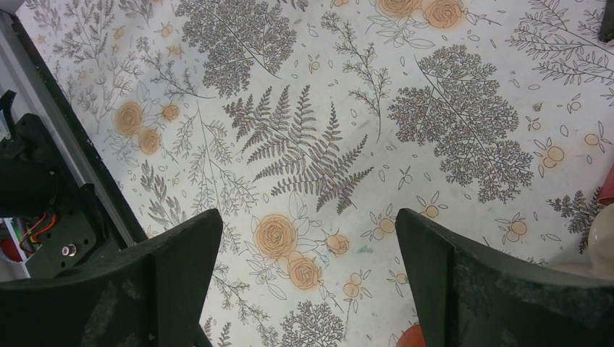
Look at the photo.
### Depth reading at the surface at <79, 274>, in cm?
The camera is 7.2 centimetres from the surface at <79, 274>.

### Which is further off, the surface at <309, 217> or the surface at <166, 324>?
The surface at <309, 217> is the farther one.

### How far from the camera would you say the surface at <365, 323> is, in cm?
I'd estimate 25.3 centimetres.

### Tell me the distance between the camera and the surface at <236, 176>. In cm, please.
Somewhere near 29.9 centimetres.

### Give me the range from the camera to the surface at <270, 155>. In cm, please.
About 29.1 centimetres.

